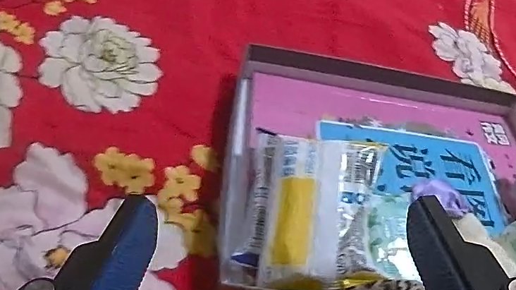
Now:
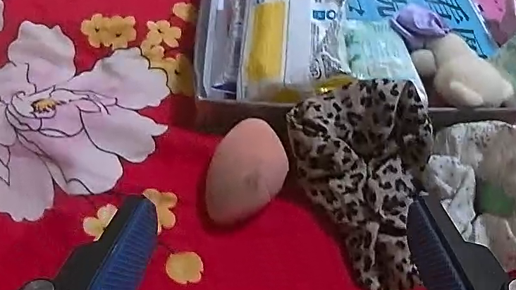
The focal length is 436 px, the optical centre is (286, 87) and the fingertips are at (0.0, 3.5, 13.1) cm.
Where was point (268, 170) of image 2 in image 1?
out of view
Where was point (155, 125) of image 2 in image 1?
out of view
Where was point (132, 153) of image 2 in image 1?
out of view
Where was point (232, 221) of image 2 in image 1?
out of view
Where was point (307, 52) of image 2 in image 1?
[334, 241]
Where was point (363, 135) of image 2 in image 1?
out of view
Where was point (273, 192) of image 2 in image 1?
out of view
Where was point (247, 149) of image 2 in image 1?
out of view
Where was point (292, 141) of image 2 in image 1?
out of view
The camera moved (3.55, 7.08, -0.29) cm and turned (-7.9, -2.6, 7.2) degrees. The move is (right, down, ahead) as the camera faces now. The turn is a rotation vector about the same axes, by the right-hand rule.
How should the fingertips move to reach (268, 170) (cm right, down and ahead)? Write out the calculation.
In image 1: out of view, so can't triangulate
Estimated depth: about 21.1 cm
Right of the camera = (x - centre x) * depth / focal length = (268 - 286) * 21.1 / 436 = -0.9 cm
Down from the camera = (y - centre y) * depth / focal length = (170 - 87) * 21.1 / 436 = 4.0 cm
Offset = (right, down, depth) - fingertips = (-0.9, 4.0, 21.1) - (0.0, 3.5, 13.1) = (-0.9, 0.5, 8.0) cm
Between the fingers? no
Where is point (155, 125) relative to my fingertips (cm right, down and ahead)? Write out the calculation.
In image 1: out of view, so can't triangulate
Estimated depth: about 24.0 cm
Right of the camera: about -7.4 cm
Down from the camera: about 2.2 cm
Offset = (right, down, depth) - fingertips = (-7.4, 2.2, 24.0) - (0.0, 3.5, 13.1) = (-7.4, -1.3, 10.9) cm
Between the fingers? no
